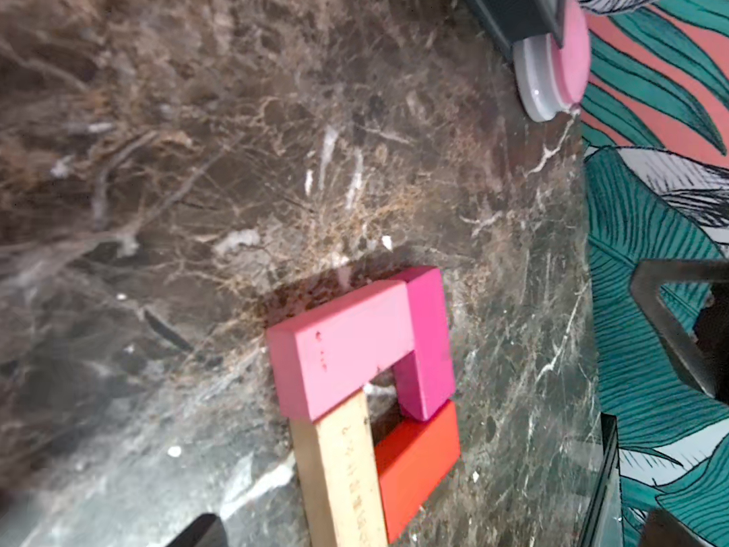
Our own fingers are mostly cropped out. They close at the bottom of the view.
Left or right: where is the pink block at (340, 348) relative to the jaws? left
Horizontally speaking, is the pink-and-white disc at (554, 69) right of the tool tip? yes
tcp to the pink-and-white disc at (554, 69) along the approach axis, how far about 281 mm
How far into the scene is the pink block at (340, 348), counting from the camera? about 155 mm
